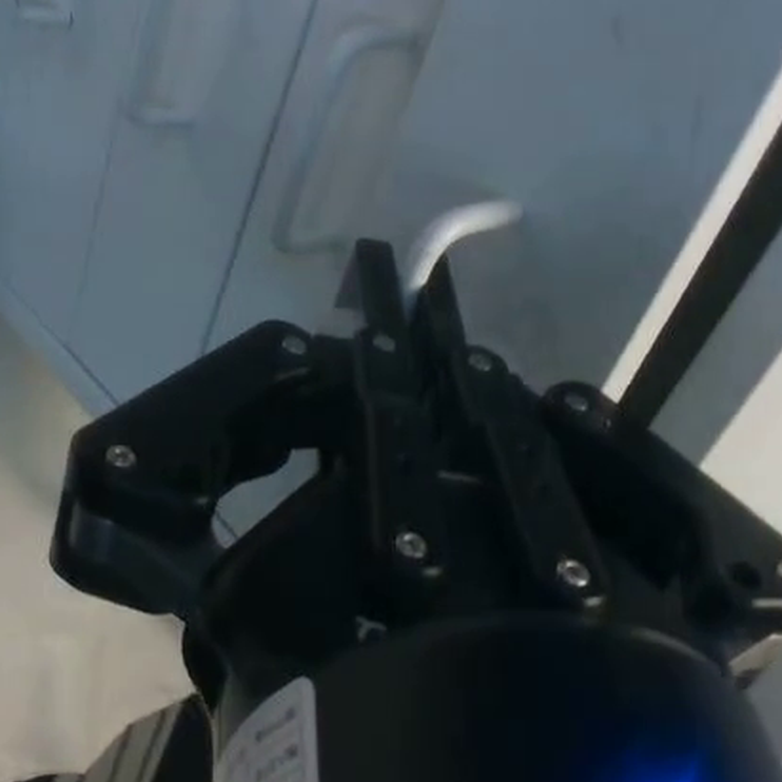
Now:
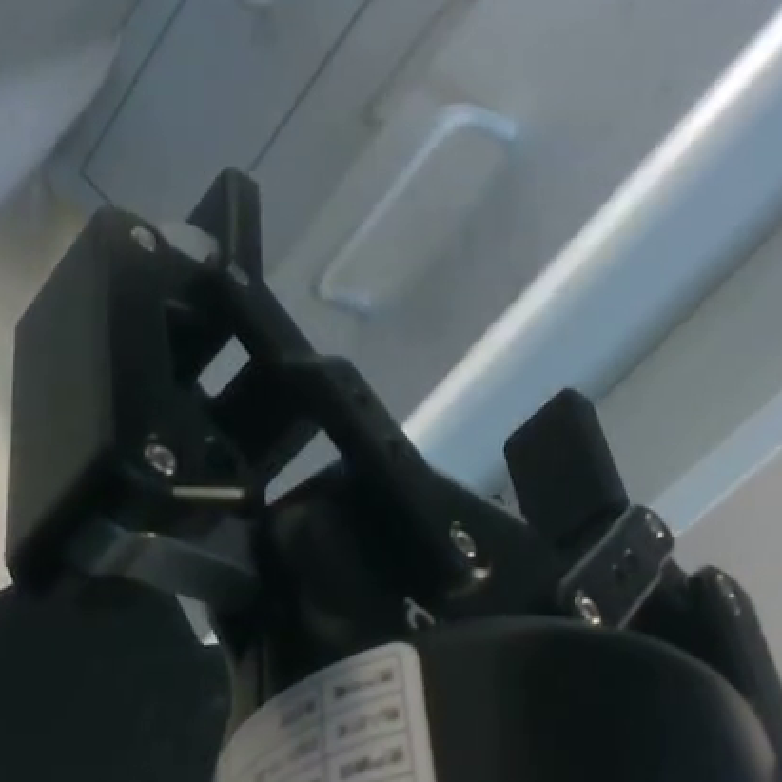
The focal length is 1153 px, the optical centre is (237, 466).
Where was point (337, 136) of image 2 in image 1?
[155, 152]
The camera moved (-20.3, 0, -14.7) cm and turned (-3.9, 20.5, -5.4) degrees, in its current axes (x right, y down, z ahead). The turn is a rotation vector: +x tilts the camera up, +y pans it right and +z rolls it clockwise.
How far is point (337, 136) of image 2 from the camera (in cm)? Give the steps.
In image 1: (155, 152)
Lens distortion: small
Without the rotation = (155, 152) rotated by (3.9, -20.5, 5.4) degrees = (-258, 3)
Shift in x = -258 − 337 = -595 px
Pixels from centre = -258 − 237 = -495 px
Depth = (focal length × move right − pixels from centre × move ahead) ÷ shift = (1153 × (-20.3) − (-495) × (-14.7)) ÷ (-595) = (-23405.9 − 7276.5) ÷ (-595) = -30682.4 ÷ (-595) = 51.6 cm
